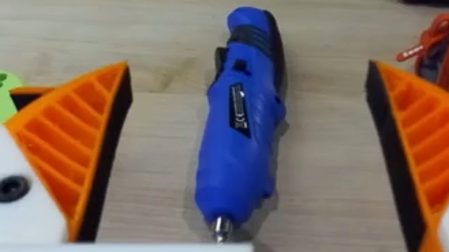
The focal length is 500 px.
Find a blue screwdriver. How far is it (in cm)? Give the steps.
Location: (247, 108)
Edges: (207, 120), (275, 130)
Size in pixels = √((275 - 207)² + (130 - 120)²) = 69 px
Actual size ≈ 4.6 cm
Depth = focal length × actual size / size in pixels = 500 × 4.6 / 69 = 33.3 cm
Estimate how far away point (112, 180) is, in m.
0.340
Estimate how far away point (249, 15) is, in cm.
42.4
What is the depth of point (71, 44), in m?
0.451
